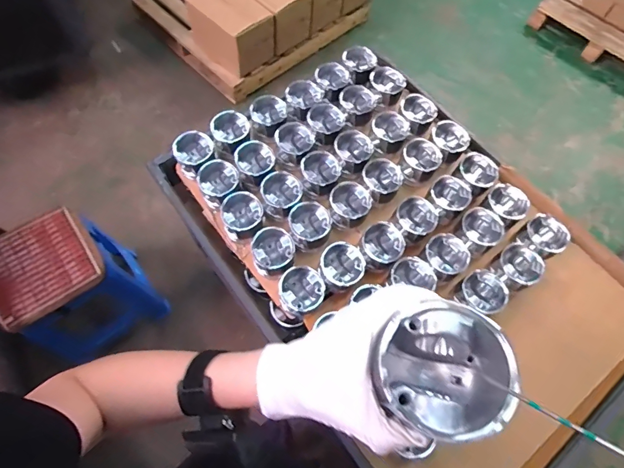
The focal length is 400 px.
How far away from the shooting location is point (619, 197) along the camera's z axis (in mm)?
1743

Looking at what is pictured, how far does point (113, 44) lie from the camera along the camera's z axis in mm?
1950

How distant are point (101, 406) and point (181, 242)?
1.278m

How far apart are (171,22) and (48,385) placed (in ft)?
7.191

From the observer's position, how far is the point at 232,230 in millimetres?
874

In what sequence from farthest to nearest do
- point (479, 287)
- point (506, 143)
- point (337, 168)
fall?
point (506, 143) → point (337, 168) → point (479, 287)

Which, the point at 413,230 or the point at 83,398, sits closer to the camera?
the point at 83,398

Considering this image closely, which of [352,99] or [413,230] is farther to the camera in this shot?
[352,99]

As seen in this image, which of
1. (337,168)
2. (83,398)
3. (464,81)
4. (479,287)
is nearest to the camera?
(83,398)

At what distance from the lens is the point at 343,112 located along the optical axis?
102.4cm

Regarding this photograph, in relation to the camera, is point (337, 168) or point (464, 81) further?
point (464, 81)

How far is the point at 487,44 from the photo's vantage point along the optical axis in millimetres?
2124

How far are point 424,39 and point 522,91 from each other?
1.960 feet

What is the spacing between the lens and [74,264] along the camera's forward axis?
1076mm

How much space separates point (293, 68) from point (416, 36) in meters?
0.727

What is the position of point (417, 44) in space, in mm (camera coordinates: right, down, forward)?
(591, -1063, 2219)

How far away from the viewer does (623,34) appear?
6.770 ft

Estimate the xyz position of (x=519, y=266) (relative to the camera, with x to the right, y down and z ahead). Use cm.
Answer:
(46.5, 7.3, 88.9)

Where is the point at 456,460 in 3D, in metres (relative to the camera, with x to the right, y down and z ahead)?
(0.263, 0.412, 0.719)

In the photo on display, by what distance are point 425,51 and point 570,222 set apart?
62.82 inches

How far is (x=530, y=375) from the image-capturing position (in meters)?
0.823

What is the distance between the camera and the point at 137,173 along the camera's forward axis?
66.21 inches

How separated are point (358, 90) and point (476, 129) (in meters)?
1.073
